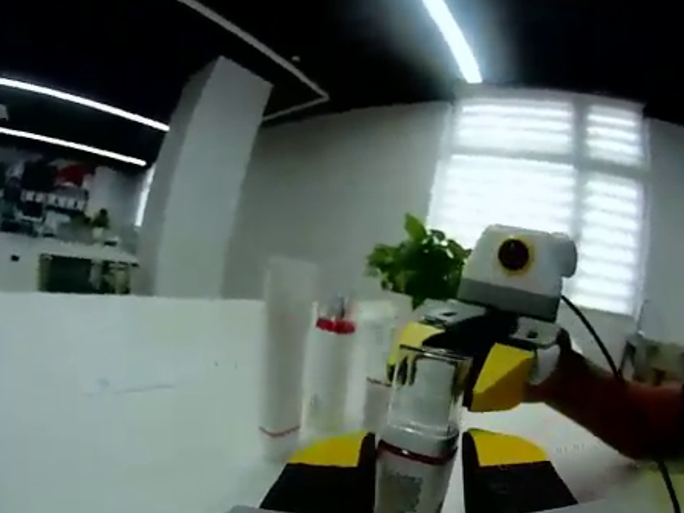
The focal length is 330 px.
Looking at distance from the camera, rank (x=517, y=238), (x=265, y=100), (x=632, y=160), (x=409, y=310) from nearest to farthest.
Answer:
(x=517, y=238) < (x=409, y=310) < (x=632, y=160) < (x=265, y=100)

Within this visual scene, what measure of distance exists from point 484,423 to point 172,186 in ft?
9.07

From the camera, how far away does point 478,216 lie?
240.5 cm

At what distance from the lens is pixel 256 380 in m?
0.46

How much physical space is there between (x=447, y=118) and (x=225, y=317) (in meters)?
2.62

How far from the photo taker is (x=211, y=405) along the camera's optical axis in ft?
1.15

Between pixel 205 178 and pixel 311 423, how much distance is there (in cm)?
275.6

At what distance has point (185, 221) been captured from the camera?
8.482 ft

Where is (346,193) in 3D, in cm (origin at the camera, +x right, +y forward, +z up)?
(3.3, 315.1, 61.0)

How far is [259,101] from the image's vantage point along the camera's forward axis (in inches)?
114.31

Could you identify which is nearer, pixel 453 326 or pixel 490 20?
pixel 453 326

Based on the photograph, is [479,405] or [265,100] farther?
[265,100]

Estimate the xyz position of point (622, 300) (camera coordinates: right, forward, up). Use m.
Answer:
(1.943, 1.647, -0.282)

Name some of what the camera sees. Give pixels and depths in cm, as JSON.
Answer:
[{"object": "white tube", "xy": [286, 345], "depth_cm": 26.9}, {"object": "red-collared bottle", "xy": [331, 369], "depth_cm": 34.1}]

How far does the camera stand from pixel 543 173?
212.7 centimetres

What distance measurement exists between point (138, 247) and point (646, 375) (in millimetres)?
4207

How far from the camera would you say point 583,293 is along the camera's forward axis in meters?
1.84

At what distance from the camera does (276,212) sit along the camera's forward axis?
12.071ft
